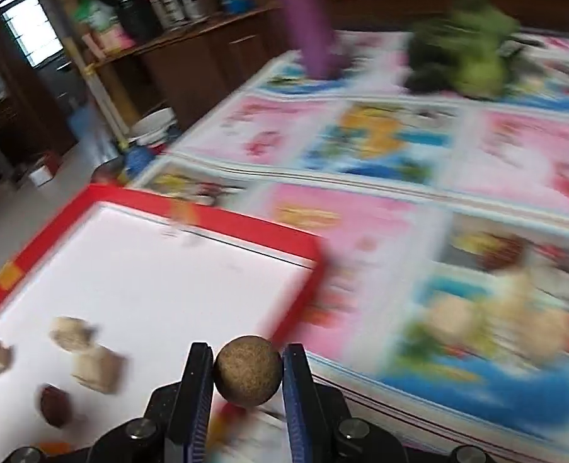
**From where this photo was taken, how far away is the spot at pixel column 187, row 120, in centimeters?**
It's about 167 cm away.

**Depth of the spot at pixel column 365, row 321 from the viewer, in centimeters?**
Estimated at 20 cm.

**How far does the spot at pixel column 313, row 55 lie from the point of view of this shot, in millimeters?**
The spot at pixel column 313, row 55 sits about 440 mm away.

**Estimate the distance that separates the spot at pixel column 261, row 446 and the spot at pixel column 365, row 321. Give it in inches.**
About 3 in, straight-line.

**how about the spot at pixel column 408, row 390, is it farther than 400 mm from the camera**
No.

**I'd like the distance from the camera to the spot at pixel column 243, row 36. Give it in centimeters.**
Around 129 cm.

